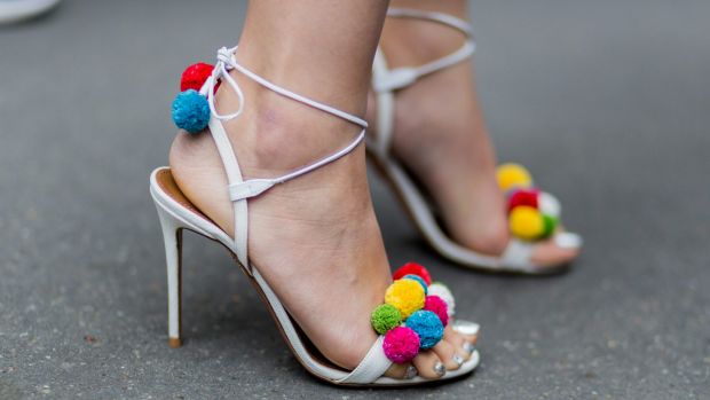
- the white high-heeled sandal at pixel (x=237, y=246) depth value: 859 mm
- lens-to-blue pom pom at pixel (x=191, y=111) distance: 853 mm
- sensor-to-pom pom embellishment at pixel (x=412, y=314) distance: 867 mm
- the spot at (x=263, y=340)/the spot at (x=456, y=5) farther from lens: The spot at (x=456, y=5)
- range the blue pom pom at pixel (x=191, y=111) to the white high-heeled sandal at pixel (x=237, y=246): 87 mm
